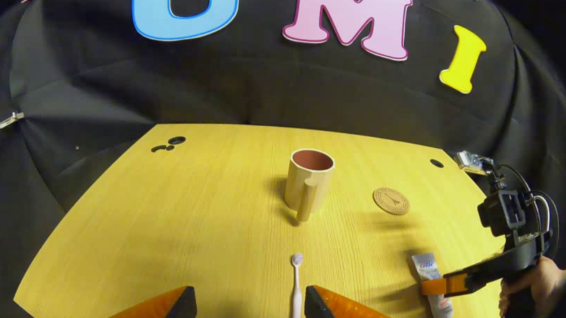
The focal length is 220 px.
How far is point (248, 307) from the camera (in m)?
0.249
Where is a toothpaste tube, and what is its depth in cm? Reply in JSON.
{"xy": [425, 262], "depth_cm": 27.8}
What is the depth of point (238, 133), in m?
0.653
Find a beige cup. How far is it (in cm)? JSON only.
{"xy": [301, 198], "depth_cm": 33.4}
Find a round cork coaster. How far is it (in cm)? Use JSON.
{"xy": [388, 198], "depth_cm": 42.5}
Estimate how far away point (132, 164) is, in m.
0.502
